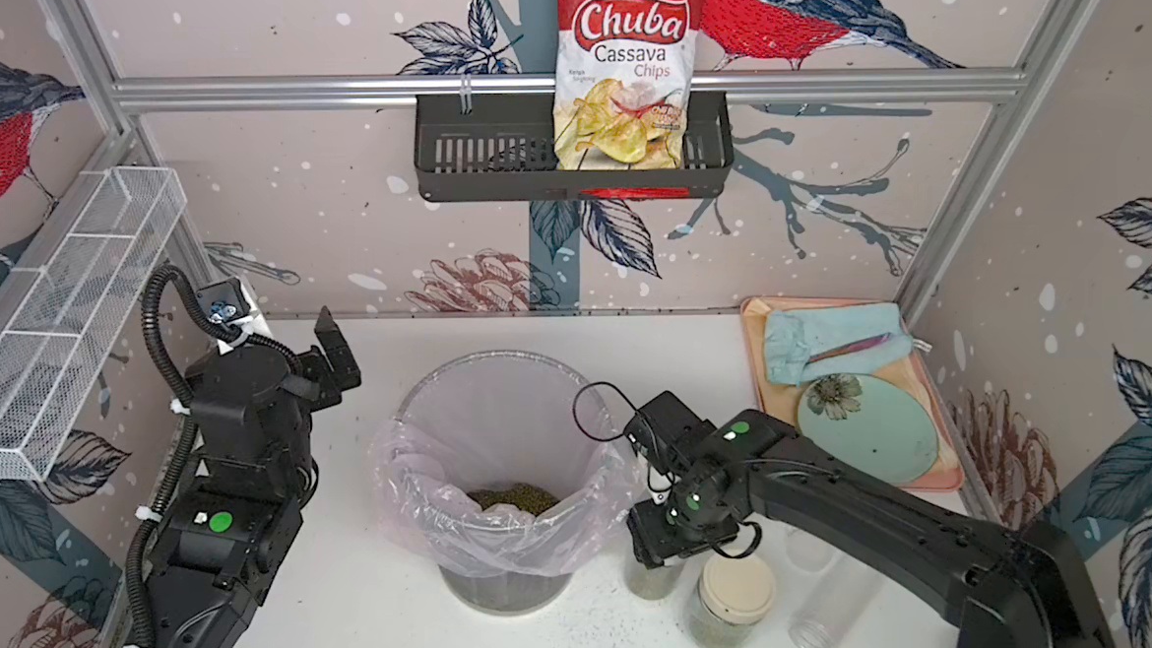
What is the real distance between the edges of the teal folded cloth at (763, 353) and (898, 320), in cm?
24.7
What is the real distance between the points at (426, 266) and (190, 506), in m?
0.770
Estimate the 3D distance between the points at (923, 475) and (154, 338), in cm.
97.7
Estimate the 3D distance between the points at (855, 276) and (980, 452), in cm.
34.4
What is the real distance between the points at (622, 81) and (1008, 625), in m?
0.702
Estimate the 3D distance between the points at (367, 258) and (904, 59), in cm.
83.9
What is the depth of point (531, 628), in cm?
89.2
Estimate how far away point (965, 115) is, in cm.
101.2
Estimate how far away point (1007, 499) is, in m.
1.028
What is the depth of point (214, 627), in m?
0.462
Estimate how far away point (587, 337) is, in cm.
120.9
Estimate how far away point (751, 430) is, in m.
0.625
